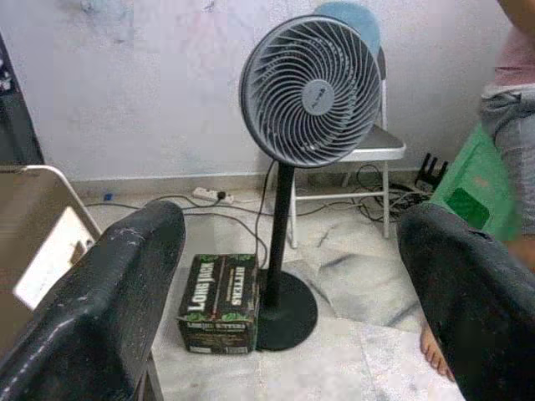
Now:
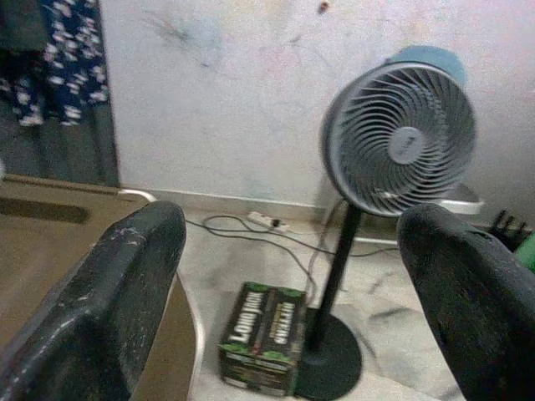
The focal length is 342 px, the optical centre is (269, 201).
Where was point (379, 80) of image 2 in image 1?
[283, 36]
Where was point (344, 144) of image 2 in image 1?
[260, 103]
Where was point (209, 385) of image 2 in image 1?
[175, 357]
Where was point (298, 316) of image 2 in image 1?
[251, 277]
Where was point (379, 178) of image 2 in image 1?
[299, 131]
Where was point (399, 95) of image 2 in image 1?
[304, 49]
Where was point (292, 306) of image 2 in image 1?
[243, 269]
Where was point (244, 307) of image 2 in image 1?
[198, 279]
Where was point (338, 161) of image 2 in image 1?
[258, 120]
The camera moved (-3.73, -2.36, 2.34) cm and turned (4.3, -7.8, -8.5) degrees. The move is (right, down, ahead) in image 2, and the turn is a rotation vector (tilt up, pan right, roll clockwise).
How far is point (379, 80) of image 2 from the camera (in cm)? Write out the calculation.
Same point in image 1: (283, 36)
Lens distortion: small
Without the rotation = (283, 36) rotated by (-4.3, 7.8, 8.5) degrees = (351, 71)
Parallax in x = 351 - 379 = -28 px
Pixels from centre = 351 - 269 = 82 px
Depth = (focal length * move right - pixels from centre * move ahead) / parallax = (342 * (-3.73) - 82 * 2.34) / (-28) = (-1275.66 - 191.88) / (-28) = -1467.54 / (-28) = 52.4 cm
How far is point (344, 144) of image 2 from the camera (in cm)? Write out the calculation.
Same point in image 1: (260, 103)
Lens distortion: small
Without the rotation = (260, 103) rotated by (-4.3, 7.8, 8.5) degrees = (319, 133)
Parallax in x = 319 - 344 = -25 px
Pixels from centre = 319 - 269 = 50 px
Depth = (focal length * move right - pixels from centre * move ahead) / parallax = (342 * (-3.73) - 50 * 2.34) / (-25) = (-1275.66 - 117) / (-25) = -1392.66 / (-25) = 55.7 cm
